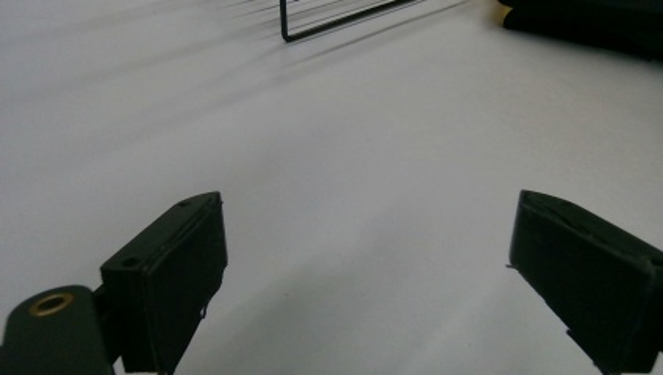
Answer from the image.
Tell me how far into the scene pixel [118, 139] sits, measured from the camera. I'd say 179 millimetres.
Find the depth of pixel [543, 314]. Its depth is about 139 millimetres.
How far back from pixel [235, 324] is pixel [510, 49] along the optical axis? Something like 142 millimetres.
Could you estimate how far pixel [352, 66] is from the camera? Its depth is about 238 millimetres.
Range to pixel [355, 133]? Depth: 196 millimetres.
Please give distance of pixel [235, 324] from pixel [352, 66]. Looks like 183 millimetres.
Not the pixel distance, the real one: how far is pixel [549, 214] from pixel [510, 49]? About 242 millimetres apart.
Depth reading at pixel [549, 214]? The camera is 79 millimetres from pixel [549, 214].
